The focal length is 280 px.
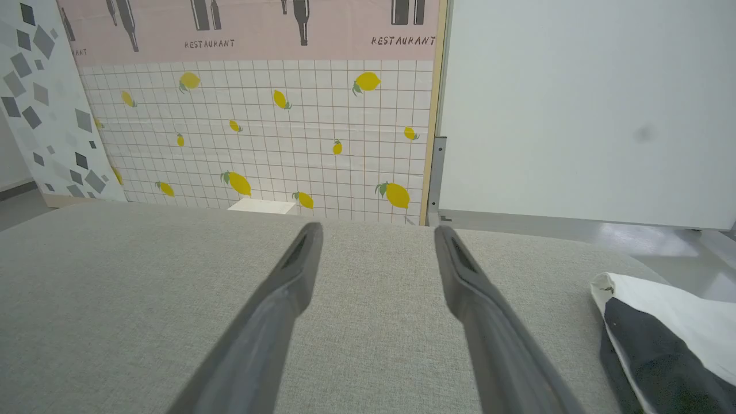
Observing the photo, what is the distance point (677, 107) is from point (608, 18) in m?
0.363

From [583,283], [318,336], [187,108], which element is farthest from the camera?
[187,108]

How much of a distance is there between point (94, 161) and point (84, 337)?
1282 millimetres

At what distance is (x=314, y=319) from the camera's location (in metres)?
0.271

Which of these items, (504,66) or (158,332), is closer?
(158,332)

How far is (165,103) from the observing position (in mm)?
967

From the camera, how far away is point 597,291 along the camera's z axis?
0.282 metres

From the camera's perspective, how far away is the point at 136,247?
0.388 m

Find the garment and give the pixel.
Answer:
[661, 339]

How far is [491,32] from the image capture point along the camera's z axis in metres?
0.851

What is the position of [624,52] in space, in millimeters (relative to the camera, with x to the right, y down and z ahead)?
(765, -459, 806)

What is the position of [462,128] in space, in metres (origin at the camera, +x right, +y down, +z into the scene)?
(0.329, -0.271, 0.985)

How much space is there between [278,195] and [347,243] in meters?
0.719

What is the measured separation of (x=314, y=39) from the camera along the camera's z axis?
2.633ft

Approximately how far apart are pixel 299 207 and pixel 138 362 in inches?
32.66

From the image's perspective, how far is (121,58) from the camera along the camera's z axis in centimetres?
92.6

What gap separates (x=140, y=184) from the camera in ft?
3.770

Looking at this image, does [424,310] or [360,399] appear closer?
[360,399]
